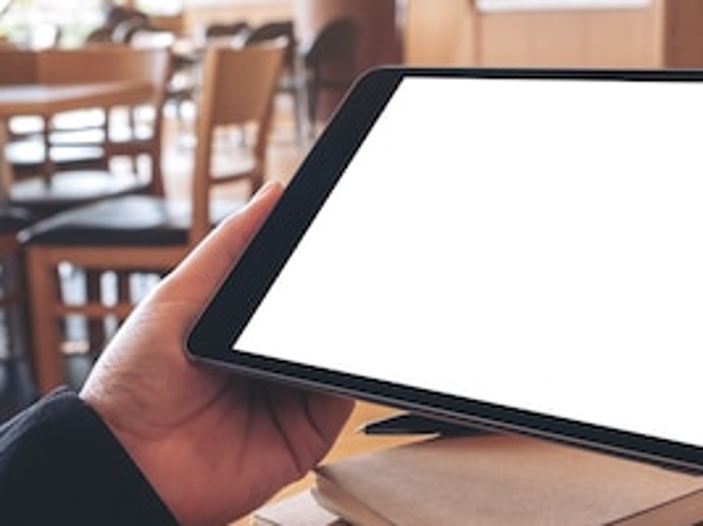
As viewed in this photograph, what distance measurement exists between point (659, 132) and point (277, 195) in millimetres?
212

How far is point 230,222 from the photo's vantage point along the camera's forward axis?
632mm

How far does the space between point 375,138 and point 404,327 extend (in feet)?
0.45

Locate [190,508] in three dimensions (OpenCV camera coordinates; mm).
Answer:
(-84, 129, 606)

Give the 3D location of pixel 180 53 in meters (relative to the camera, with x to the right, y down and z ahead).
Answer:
(-1.20, -1.47, 8.07)

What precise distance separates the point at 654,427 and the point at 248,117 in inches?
108

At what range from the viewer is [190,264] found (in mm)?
630

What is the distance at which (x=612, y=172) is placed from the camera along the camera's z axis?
1.76 feet

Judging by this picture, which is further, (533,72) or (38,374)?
(38,374)

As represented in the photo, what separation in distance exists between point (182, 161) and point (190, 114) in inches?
94.8

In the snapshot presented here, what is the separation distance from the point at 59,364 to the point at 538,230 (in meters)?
2.58

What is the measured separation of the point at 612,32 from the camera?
13.9ft

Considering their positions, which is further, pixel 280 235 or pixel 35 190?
pixel 35 190

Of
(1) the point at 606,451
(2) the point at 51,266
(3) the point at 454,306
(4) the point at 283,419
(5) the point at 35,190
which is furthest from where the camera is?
(5) the point at 35,190

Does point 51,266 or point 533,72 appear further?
point 51,266

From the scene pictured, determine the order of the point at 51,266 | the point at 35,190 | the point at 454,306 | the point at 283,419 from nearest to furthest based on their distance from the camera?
1. the point at 454,306
2. the point at 283,419
3. the point at 51,266
4. the point at 35,190

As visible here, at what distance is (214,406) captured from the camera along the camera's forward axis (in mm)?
619

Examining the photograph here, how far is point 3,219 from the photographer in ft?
10.3

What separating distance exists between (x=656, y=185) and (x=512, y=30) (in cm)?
421

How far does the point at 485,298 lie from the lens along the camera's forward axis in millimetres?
530

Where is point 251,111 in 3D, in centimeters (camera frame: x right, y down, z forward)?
(-27, -41, 311)

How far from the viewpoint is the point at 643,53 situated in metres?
4.15

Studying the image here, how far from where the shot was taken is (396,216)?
1.94 feet
